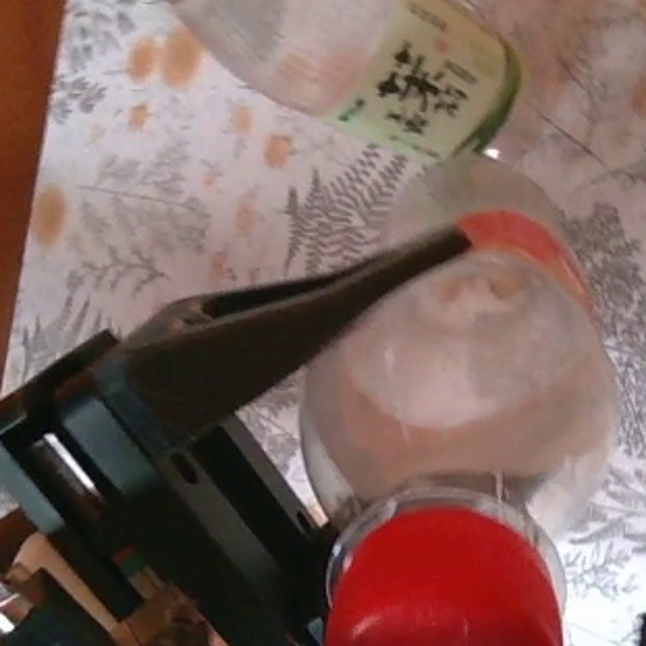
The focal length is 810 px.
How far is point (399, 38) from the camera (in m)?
0.272
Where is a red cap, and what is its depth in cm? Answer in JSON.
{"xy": [443, 624], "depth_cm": 9.2}
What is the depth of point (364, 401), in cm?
15.4
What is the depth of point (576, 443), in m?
0.155
